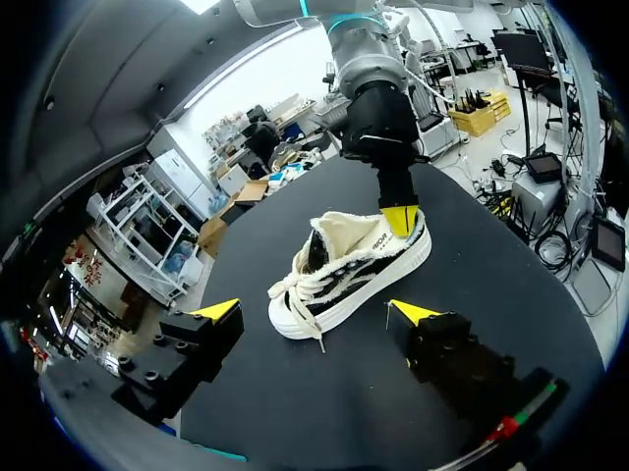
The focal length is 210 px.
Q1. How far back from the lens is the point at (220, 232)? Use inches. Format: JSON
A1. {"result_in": 64.7}

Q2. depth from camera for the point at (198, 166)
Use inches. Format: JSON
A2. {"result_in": 160.5}

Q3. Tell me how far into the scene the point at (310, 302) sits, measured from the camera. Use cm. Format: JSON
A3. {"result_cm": 24.1}

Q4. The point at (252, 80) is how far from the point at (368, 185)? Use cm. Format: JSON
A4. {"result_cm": 471.7}

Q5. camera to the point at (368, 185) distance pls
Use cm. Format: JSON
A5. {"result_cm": 45.6}

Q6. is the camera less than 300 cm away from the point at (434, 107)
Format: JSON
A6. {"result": true}

